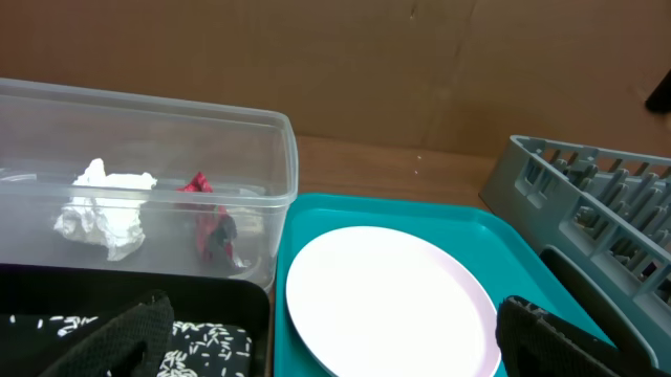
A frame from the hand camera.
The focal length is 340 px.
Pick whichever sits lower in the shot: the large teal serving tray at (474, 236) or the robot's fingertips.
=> In the shot, the robot's fingertips appear lower than the large teal serving tray at (474, 236).
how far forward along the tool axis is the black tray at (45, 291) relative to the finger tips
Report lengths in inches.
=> 4 inches forward.
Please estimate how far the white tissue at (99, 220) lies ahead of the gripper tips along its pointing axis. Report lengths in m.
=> It's 0.13 metres.
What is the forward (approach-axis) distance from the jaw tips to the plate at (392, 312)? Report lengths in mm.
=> Estimated 149 millimetres.
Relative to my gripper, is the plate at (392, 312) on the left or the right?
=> Pretty sure it's right.
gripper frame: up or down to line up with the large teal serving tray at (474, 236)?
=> The gripper should go down.
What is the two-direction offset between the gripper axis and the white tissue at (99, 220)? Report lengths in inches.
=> You'd move 7 inches left and 2 inches down.
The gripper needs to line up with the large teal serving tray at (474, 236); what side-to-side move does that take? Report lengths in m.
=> That's 0.18 metres right.
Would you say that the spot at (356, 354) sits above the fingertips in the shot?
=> No.
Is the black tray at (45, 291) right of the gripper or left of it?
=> I'm going with left.
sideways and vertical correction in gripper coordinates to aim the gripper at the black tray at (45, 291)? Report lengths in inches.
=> Move 8 inches left and 4 inches down.
